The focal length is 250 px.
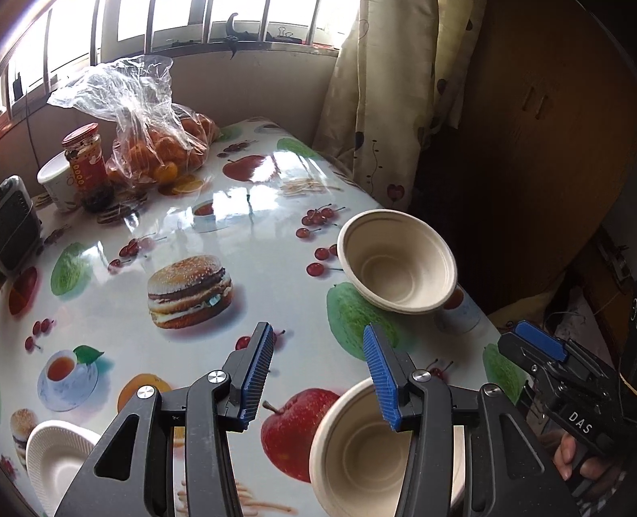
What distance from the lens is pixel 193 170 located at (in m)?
0.361

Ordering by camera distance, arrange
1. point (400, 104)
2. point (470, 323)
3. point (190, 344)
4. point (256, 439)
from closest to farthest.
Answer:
point (256, 439) < point (190, 344) < point (470, 323) < point (400, 104)

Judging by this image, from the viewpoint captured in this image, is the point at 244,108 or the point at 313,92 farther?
the point at 313,92

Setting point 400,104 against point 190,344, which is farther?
point 400,104

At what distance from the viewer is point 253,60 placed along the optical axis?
453 millimetres

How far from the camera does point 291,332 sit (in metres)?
0.224

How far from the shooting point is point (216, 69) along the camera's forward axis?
0.419m

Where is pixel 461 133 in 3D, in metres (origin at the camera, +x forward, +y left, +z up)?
(0.719, -0.525, 0.466)

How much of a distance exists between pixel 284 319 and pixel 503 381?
0.896ft

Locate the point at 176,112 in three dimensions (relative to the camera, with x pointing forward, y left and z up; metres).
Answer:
(0.331, 0.251, 0.262)

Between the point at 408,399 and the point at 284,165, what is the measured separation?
0.405m

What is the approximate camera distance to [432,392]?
0.214 ft

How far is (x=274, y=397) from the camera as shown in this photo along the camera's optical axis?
0.594ft

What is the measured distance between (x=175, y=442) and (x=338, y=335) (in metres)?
0.182

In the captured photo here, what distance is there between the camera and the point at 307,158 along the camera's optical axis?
16.71 inches

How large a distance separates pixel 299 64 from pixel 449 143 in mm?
605

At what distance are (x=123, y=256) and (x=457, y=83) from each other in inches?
40.17

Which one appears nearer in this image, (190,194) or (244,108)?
(190,194)

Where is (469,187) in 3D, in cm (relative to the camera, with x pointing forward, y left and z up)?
(76.8, -55.7, 26.7)

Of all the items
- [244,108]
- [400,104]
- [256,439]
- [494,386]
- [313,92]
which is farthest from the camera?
[313,92]

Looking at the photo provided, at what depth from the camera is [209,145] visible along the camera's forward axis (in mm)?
413

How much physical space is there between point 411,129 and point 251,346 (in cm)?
52.8

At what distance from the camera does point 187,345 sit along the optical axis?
193mm
